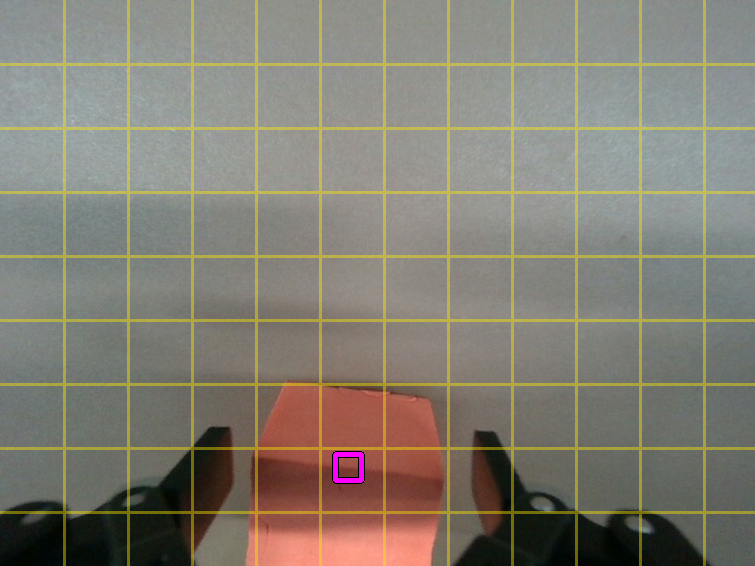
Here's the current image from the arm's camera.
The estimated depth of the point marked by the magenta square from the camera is 14 cm.
